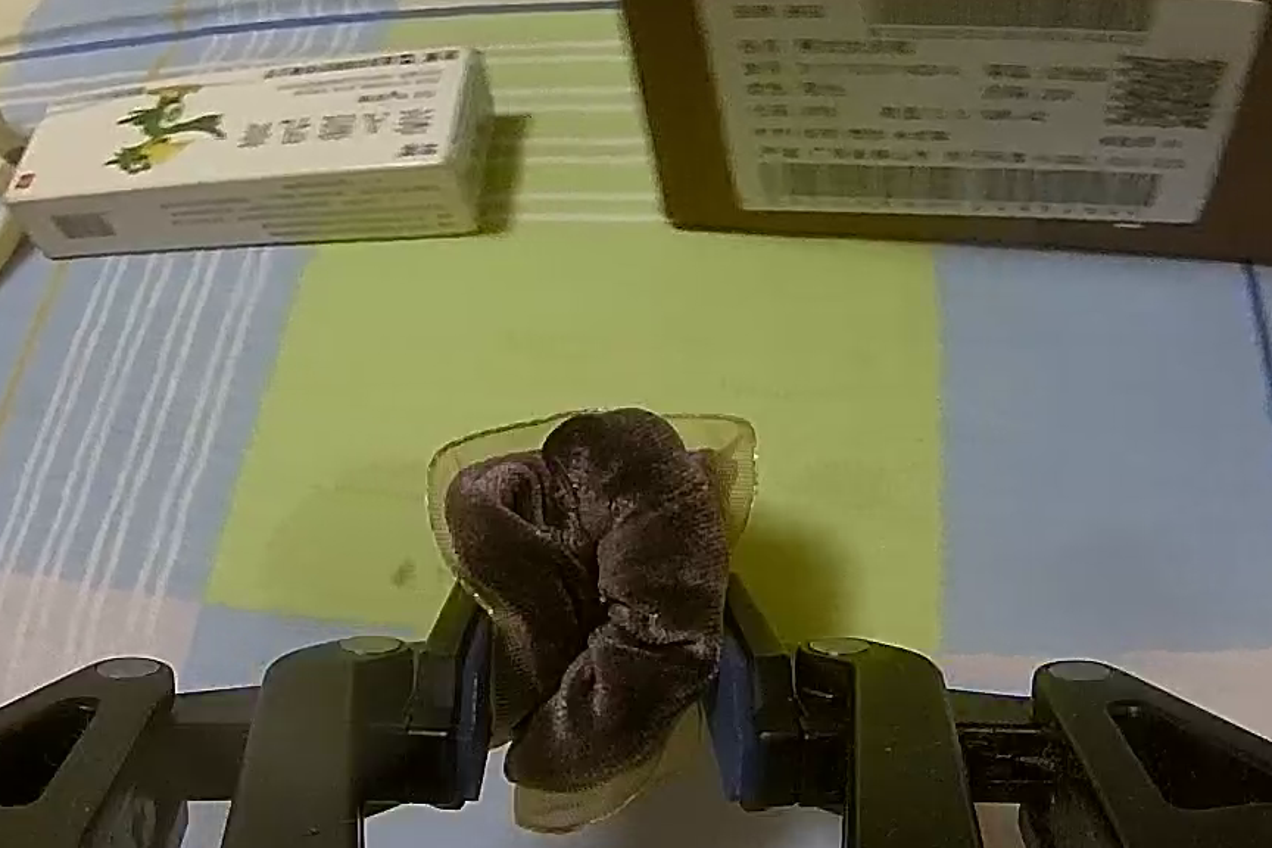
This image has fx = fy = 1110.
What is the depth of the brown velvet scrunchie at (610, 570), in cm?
13.0
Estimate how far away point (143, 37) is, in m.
0.33
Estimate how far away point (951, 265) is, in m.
0.23
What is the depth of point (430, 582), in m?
0.21
